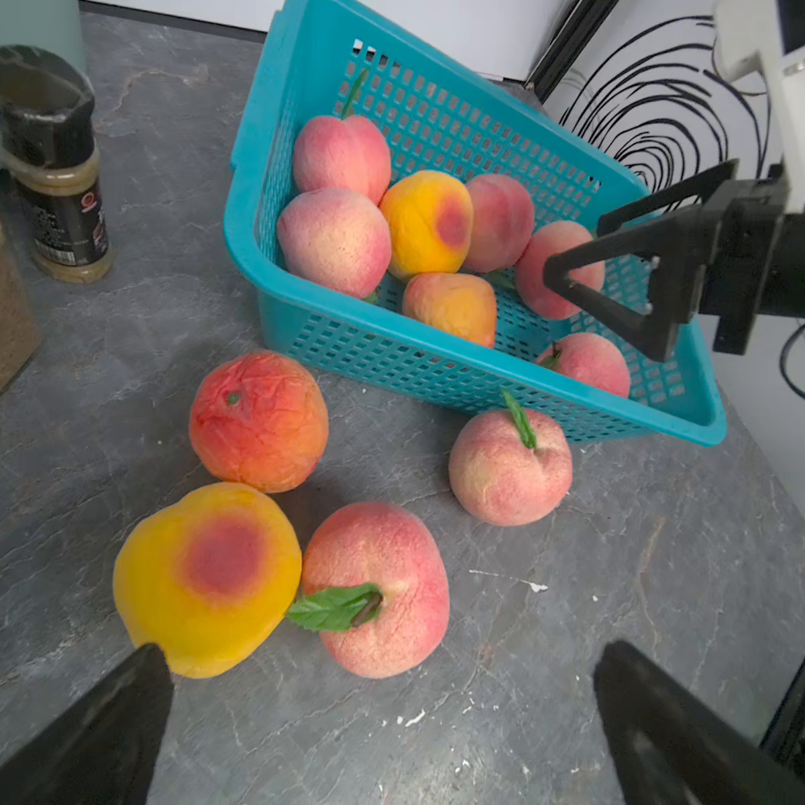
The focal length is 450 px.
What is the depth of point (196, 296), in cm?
30.0
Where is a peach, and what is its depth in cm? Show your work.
Pixel: (258, 414)
Endpoints: (194, 400), (327, 439)
Size in pixels = √((327 - 194)² + (439 - 400)²) = 139 px
True size ≈ 6.9 cm
Depth = focal length × true size / size in pixels = 450 × 6.9 / 139 = 22.3 cm
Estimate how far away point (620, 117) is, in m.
0.637
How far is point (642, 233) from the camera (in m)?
0.218
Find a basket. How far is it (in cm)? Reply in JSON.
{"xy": [455, 127], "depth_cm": 38.2}
